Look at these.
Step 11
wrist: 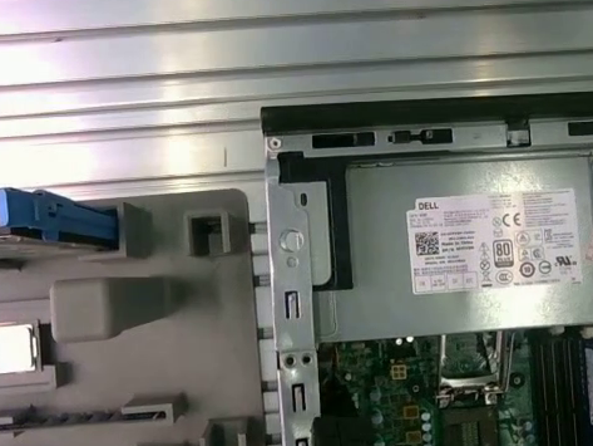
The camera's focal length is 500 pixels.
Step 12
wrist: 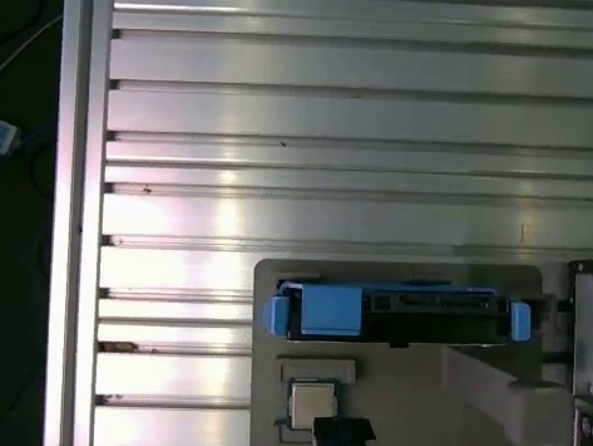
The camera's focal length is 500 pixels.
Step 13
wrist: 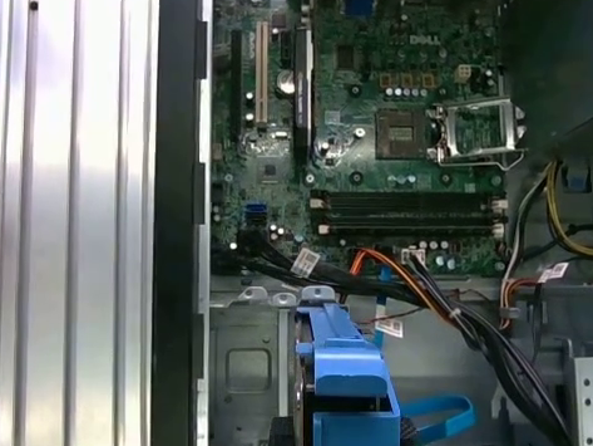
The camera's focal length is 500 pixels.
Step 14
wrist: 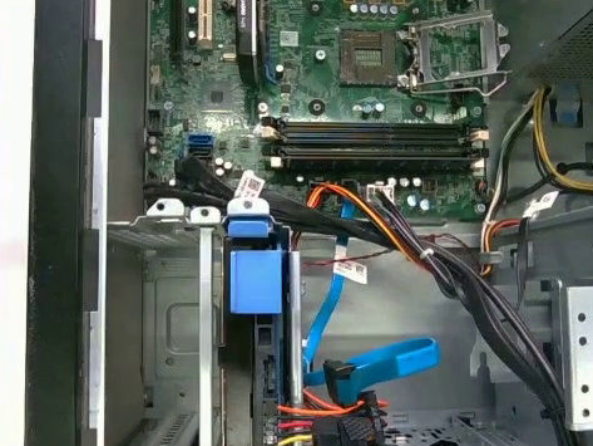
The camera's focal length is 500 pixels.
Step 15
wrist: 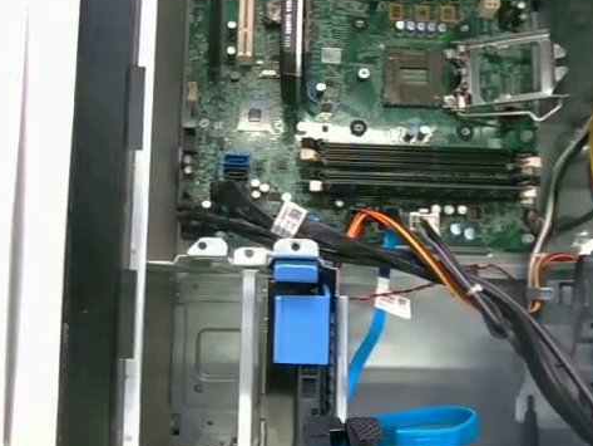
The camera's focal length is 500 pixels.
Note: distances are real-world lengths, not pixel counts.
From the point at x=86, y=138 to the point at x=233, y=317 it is 0.19 meters.
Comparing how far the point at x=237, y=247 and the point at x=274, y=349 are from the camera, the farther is the point at x=237, y=247.
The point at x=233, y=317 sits 0.34 meters from the camera.
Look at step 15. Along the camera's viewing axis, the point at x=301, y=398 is 0.19 meters out.
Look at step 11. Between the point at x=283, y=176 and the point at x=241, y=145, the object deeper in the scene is the point at x=241, y=145.
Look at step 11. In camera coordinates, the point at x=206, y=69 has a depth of 0.39 meters.
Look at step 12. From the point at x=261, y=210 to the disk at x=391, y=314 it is 0.18 meters.
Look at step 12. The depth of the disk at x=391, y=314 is 0.22 meters.
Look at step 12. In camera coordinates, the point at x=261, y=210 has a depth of 0.38 meters.
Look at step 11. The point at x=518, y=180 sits 0.22 meters from the camera.
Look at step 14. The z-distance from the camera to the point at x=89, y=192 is 0.19 meters.
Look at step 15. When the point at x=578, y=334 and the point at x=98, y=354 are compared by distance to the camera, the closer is the point at x=98, y=354.
